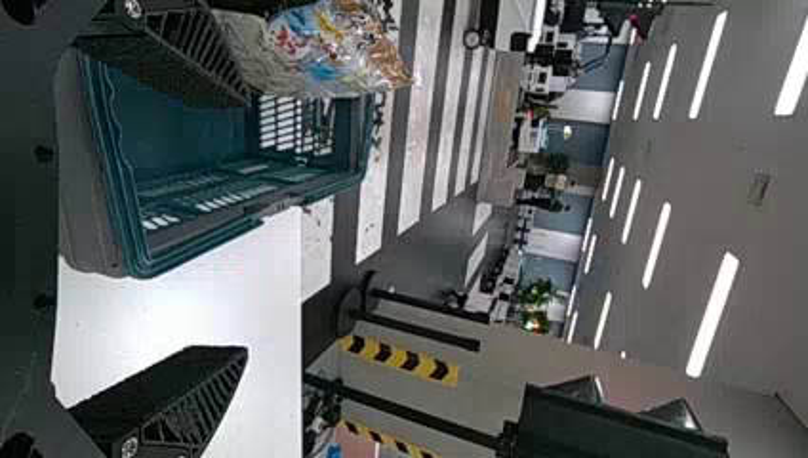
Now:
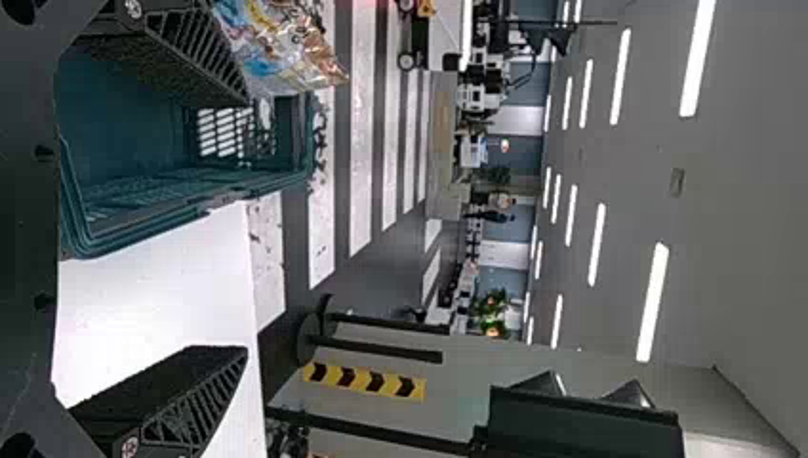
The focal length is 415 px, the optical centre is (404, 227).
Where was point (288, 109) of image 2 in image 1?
[348, 109]
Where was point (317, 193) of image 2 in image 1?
[370, 171]
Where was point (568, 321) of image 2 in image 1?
[616, 321]
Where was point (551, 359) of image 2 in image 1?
[592, 362]
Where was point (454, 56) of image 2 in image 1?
[523, 35]
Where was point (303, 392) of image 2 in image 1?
[341, 361]
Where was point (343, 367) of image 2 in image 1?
[381, 343]
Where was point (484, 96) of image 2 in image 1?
[551, 78]
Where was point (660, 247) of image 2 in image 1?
[729, 257]
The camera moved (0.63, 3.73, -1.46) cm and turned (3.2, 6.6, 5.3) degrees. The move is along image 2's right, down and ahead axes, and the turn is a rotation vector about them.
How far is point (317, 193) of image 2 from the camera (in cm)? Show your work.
In image 1: (370, 171)
Lens distortion: small
With the camera's turn undone = (370, 171) rotated by (-3.2, -6.6, -5.3) degrees = (318, 199)
Shift in y = 199 − 193 = 6 px, too small to triangulate
Estimated depth ≈ 266.5 cm
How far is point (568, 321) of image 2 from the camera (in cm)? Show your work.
In image 1: (616, 321)
Lens distortion: small
With the camera's turn undone = (616, 321) rotated by (-3.2, -6.6, -5.3) degrees = (569, 323)
Shift in y = 323 − 321 = 2 px, too small to triangulate
Estimated depth ≈ 760.3 cm
